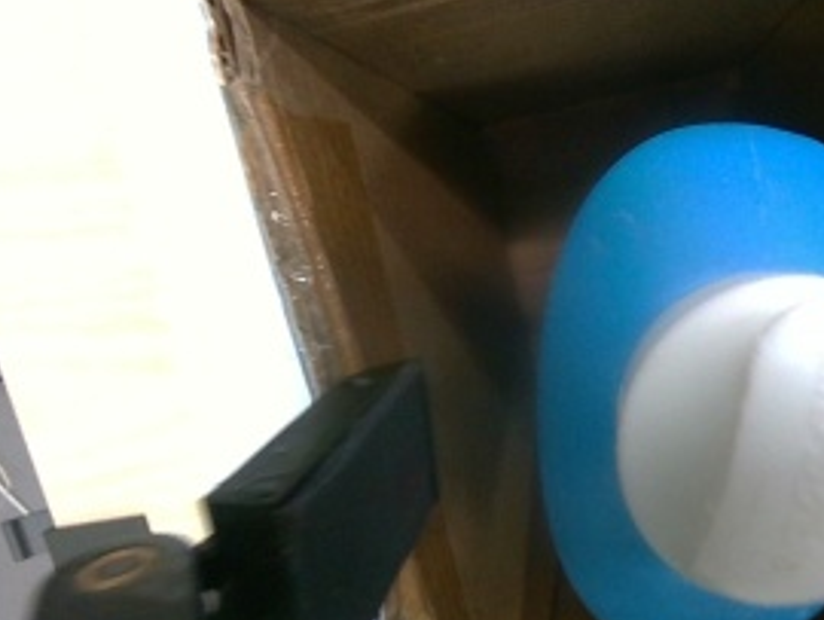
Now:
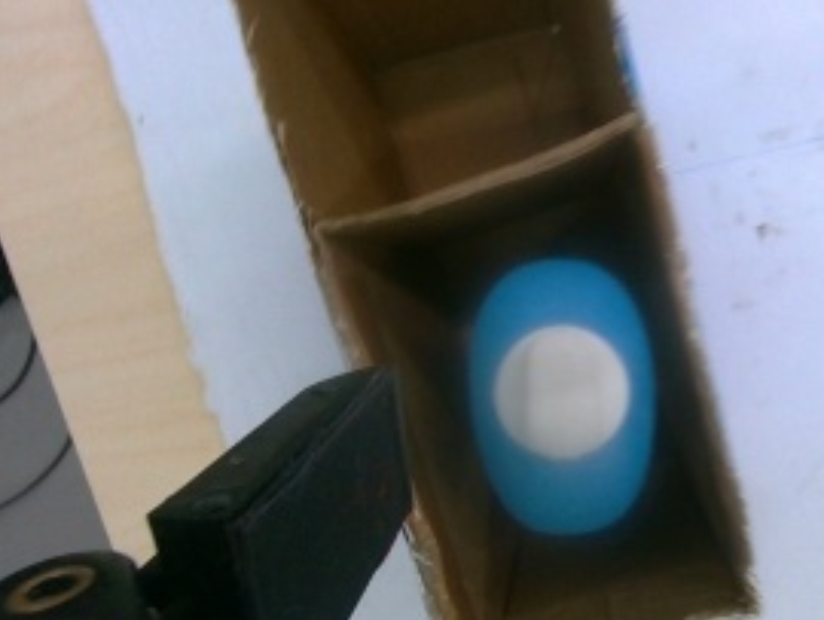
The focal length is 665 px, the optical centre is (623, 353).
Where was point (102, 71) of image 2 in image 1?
out of view
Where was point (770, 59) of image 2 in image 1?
out of view
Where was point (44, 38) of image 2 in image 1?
out of view
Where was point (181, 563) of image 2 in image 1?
on the gripper
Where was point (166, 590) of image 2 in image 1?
on the gripper
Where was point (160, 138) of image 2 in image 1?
out of view
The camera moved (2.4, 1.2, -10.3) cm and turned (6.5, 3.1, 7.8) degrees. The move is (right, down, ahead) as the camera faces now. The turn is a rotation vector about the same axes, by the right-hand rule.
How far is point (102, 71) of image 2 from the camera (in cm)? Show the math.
Match in image 1: out of view, so can't triangulate
Estimated depth ≈ 34.4 cm
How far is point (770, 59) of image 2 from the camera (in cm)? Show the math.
Match in image 1: out of view, so can't triangulate
Estimated depth ≈ 35.9 cm
